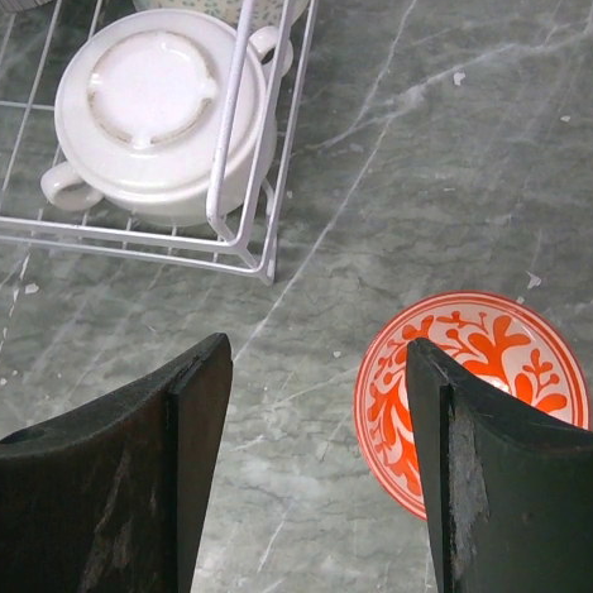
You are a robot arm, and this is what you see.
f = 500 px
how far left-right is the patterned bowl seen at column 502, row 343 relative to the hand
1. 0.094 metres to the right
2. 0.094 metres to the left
1.

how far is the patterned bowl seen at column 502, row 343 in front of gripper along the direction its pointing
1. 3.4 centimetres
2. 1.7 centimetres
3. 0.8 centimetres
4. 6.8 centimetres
4.

